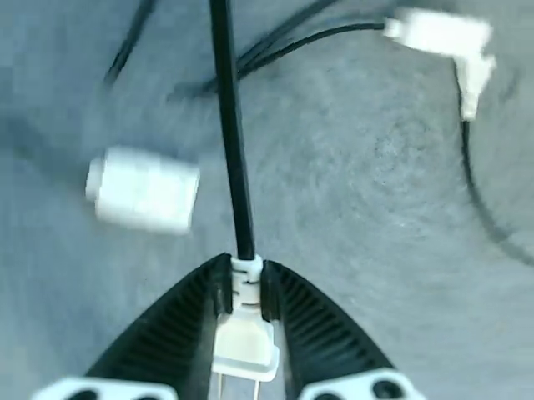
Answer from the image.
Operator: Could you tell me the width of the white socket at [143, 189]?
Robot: Just about 0.063 m.
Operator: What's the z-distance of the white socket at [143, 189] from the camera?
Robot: Depth: 0.229 m.
